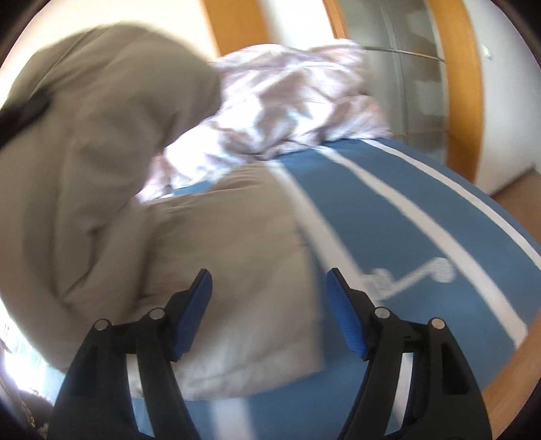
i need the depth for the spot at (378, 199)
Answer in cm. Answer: 27.7 cm
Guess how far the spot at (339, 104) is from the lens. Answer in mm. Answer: 425 mm
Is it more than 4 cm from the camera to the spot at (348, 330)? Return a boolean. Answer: true
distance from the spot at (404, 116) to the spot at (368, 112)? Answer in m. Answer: 0.764 m
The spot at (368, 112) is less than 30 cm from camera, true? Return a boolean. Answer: false
